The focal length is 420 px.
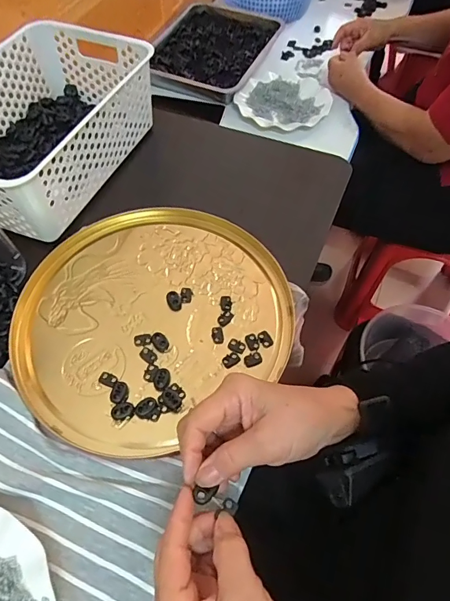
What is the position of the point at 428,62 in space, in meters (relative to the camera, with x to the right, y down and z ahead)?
(0.733, -0.856, 1.507)

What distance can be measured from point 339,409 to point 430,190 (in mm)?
649

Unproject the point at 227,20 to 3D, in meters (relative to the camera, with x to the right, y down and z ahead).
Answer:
(0.006, -0.670, 1.004)

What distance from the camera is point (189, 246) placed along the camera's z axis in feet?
1.688

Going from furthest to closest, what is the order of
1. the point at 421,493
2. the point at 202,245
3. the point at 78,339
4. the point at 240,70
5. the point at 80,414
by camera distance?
1. the point at 240,70
2. the point at 202,245
3. the point at 78,339
4. the point at 80,414
5. the point at 421,493

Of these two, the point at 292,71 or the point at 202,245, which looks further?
the point at 292,71

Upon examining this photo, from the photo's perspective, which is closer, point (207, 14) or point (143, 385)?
point (143, 385)

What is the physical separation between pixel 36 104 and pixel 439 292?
1286 millimetres

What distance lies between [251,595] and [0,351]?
33.5 cm

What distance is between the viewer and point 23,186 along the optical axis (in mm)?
439

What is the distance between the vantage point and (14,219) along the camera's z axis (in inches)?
19.76

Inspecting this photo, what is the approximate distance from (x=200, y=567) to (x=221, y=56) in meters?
0.965

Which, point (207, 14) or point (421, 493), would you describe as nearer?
point (421, 493)

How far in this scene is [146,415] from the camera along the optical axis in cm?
40.2

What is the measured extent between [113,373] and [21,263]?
0.604 feet

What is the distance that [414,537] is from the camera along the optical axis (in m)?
0.347

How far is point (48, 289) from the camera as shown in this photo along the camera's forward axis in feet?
1.581

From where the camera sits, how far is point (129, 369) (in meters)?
0.430

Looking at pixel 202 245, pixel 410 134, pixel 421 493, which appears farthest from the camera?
pixel 410 134

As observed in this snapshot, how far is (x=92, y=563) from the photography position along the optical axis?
342 mm

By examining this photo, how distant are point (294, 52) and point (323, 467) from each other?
38.10 inches

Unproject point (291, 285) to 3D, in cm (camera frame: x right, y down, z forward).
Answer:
(7.6, -1.7, 47.8)

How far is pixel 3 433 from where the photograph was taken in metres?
0.395
